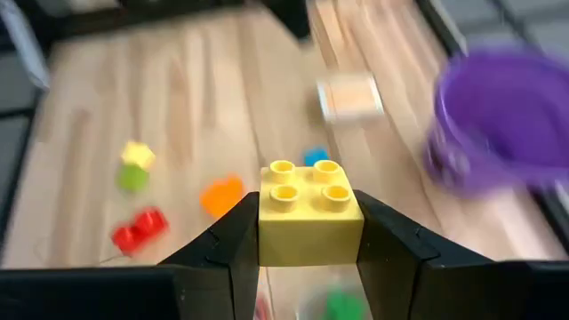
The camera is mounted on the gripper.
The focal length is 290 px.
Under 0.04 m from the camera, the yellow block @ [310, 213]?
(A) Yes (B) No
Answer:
(B) No
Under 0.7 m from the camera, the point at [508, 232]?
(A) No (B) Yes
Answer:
(B) Yes
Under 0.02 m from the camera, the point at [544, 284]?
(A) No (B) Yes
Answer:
(A) No
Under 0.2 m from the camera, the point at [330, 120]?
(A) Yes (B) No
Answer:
(B) No
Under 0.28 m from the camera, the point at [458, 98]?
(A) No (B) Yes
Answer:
(A) No
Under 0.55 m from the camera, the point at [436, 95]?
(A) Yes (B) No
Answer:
(A) Yes
